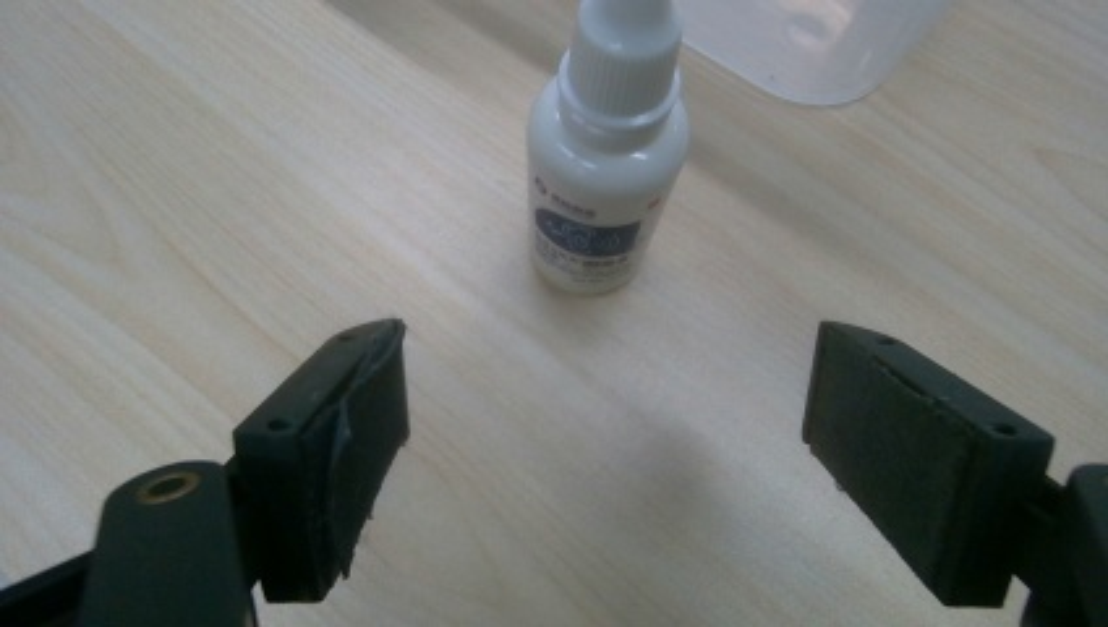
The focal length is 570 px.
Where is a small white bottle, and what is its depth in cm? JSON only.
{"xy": [610, 121], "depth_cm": 9.1}
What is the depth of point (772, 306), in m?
0.149
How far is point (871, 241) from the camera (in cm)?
15.6
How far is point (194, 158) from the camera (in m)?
0.158
